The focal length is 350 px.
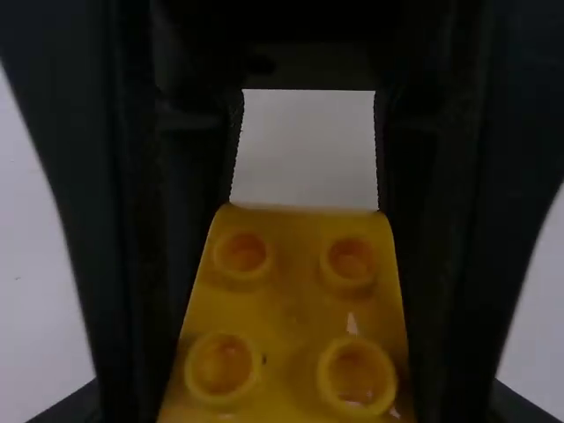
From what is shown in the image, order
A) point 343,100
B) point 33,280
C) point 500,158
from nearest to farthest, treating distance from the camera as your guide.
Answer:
point 500,158
point 33,280
point 343,100

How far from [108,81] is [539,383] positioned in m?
0.13

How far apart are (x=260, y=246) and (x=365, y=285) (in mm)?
20

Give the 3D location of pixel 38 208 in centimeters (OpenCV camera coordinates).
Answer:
(-10.8, -0.3, 14.7)

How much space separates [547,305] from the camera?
0.11 meters

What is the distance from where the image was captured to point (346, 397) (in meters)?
0.05

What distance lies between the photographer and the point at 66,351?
110 mm

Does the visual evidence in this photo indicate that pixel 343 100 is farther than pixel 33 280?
Yes

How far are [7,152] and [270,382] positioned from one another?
19.0cm

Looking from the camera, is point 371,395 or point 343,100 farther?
point 343,100

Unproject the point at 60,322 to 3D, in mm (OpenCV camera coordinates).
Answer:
(-78, 37, 116)

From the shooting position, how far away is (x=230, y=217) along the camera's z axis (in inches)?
2.71

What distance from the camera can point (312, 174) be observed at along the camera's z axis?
0.15 metres

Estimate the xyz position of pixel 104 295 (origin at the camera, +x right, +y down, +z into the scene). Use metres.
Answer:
(-0.023, 0.010, 0.043)

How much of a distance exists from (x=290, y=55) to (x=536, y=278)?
4.39 inches

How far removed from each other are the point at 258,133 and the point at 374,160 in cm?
5.8

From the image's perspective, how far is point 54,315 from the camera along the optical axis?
117mm

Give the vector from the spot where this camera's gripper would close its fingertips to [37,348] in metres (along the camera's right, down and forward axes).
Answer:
(-0.082, 0.009, 0.016)

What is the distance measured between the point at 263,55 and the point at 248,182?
0.245 feet

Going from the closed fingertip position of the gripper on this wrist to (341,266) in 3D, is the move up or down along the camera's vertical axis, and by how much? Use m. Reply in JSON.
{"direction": "up", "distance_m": 0.025}

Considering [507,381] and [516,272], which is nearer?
[516,272]

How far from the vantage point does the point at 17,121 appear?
185 millimetres

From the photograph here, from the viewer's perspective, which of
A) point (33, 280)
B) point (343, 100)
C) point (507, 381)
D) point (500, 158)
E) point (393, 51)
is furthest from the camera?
point (343, 100)

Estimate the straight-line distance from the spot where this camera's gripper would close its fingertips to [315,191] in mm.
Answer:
69

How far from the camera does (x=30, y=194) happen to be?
15.2cm

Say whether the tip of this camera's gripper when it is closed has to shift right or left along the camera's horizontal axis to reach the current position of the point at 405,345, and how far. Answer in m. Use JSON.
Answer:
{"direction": "right", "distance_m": 0.018}

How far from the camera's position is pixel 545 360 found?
0.337 ft
